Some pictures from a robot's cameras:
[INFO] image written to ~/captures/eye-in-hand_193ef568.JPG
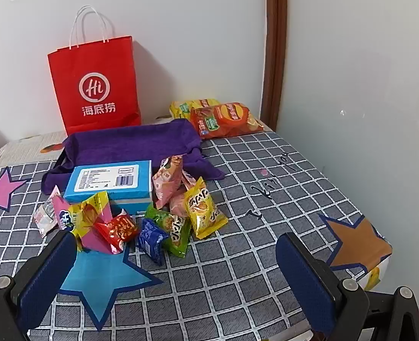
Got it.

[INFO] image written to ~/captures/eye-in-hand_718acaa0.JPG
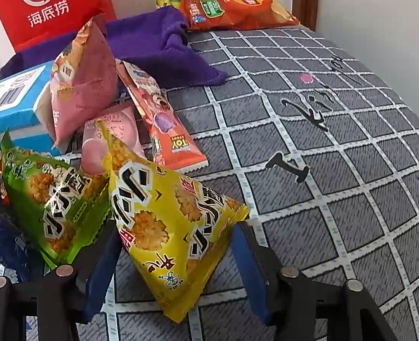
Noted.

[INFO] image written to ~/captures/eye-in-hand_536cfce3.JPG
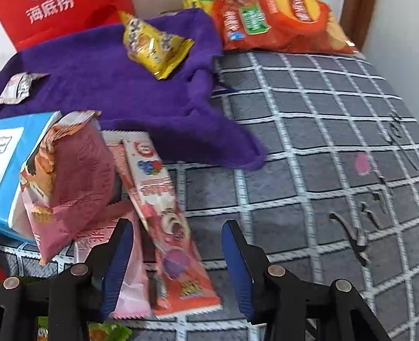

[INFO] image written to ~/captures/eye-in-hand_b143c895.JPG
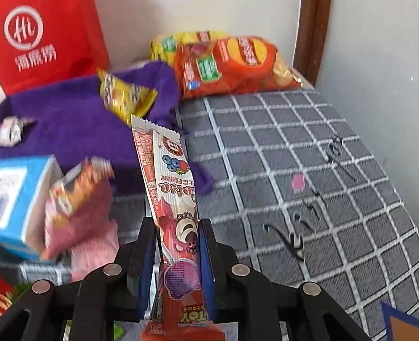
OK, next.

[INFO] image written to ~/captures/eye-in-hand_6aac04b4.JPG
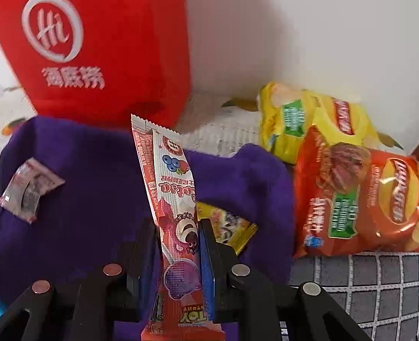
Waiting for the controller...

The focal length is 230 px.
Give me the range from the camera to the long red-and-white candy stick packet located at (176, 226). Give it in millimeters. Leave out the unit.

108

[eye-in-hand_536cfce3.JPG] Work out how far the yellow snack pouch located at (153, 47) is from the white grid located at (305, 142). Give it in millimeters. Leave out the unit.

177

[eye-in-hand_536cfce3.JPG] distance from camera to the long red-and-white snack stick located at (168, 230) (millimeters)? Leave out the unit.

126

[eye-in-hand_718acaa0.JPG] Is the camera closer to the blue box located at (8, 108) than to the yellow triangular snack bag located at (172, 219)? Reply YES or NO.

NO

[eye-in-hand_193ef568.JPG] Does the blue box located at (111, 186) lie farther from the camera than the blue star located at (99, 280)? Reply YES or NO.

YES

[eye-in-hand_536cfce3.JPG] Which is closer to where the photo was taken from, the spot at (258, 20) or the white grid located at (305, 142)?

white grid located at (305, 142)

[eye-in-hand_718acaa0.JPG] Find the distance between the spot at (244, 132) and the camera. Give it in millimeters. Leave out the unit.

177

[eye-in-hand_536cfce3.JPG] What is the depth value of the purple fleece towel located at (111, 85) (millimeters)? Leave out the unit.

232

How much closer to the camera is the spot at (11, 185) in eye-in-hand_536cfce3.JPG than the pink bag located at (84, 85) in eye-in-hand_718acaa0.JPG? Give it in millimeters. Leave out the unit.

38

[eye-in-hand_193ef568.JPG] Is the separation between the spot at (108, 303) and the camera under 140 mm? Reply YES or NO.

NO

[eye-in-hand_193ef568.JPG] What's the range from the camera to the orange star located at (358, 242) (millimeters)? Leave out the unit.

343

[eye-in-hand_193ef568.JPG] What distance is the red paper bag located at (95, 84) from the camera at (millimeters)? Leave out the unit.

529

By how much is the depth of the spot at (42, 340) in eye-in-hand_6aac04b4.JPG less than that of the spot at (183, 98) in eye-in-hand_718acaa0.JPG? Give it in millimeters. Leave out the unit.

172

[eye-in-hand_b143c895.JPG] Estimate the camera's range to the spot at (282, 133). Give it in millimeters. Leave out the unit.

287

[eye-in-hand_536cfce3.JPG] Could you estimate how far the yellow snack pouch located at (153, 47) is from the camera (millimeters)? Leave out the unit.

217

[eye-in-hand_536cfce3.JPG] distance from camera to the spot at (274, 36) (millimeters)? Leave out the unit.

244

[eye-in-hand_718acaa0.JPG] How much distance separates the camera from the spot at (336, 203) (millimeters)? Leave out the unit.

131

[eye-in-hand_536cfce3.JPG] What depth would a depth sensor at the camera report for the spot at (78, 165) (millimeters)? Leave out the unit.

96

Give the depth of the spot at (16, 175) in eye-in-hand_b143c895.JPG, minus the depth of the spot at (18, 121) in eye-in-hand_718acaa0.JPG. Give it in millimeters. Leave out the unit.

29

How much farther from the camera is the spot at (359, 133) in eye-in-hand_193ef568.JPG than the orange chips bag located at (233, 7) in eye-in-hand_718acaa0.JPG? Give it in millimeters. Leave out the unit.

204

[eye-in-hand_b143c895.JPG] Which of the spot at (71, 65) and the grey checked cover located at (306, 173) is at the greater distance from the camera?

spot at (71, 65)

